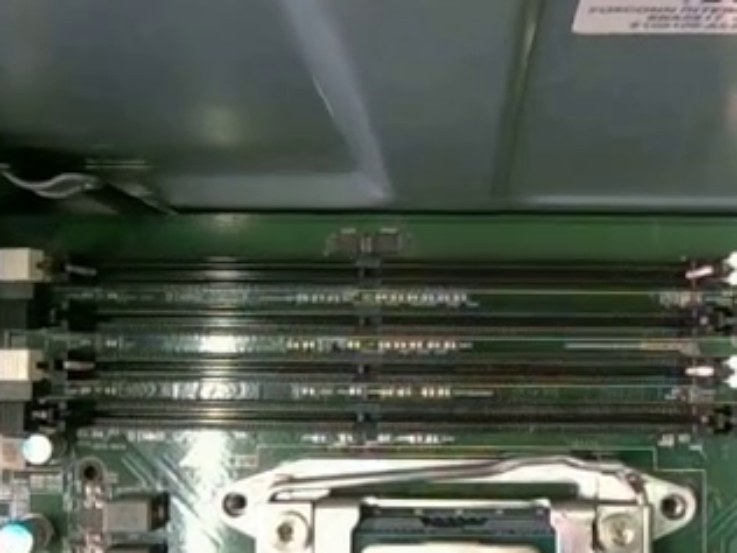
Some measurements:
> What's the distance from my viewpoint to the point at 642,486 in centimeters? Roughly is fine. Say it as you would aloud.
Nineteen centimetres
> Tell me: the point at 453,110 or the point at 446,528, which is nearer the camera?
The point at 453,110
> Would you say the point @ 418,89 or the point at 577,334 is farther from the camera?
The point at 577,334
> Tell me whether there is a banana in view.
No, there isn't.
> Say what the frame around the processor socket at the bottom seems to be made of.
Shiny metal
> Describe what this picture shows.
It shows the inside of a computer, with a green circuit board holding a row of long dark memory slots above a metal-framed processor socket, and a grey panel behind.
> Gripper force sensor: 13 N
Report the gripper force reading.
The gripper force reading is 13 N.
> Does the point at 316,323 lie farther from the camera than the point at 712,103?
Yes
